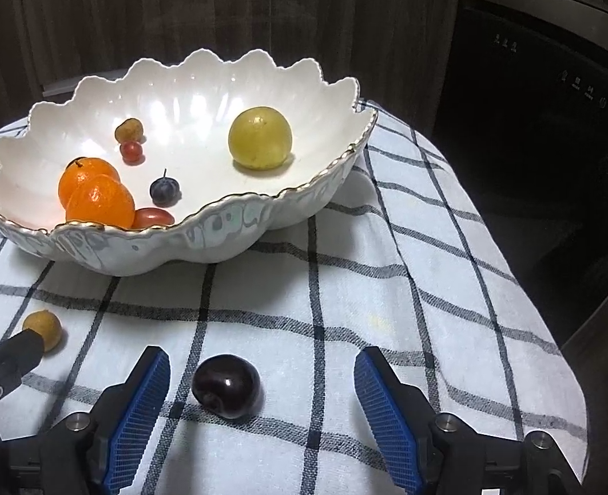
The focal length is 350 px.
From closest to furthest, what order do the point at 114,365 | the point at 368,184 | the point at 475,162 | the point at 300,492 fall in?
the point at 300,492 → the point at 114,365 → the point at 368,184 → the point at 475,162

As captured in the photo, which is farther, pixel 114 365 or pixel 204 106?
pixel 204 106

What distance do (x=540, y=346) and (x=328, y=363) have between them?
12.5cm

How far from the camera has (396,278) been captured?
18.8 centimetres

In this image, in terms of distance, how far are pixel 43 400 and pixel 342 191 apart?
0.762 feet

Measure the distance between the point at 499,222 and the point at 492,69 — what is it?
0.28m

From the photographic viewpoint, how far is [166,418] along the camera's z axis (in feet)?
0.44

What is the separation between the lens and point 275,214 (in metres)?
0.16

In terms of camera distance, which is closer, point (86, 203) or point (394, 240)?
point (86, 203)

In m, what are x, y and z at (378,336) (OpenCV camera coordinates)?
(0.038, 0.043, 0.169)

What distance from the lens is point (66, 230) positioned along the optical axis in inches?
4.53

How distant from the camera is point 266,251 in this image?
210mm

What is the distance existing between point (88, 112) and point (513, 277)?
38.2cm

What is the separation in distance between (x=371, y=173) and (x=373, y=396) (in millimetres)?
210

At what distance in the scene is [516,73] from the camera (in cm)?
45.9

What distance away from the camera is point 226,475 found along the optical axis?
0.12 m

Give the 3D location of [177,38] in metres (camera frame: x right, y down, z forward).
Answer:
(-0.262, -0.461, 0.636)

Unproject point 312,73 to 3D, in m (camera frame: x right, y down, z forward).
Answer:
(0.011, -0.152, 0.284)

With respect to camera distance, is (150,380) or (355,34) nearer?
(150,380)

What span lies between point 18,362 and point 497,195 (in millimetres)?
688

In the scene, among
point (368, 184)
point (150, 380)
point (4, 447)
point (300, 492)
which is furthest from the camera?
point (368, 184)

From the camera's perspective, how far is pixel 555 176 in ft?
1.36

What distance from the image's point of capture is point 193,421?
13.3 cm
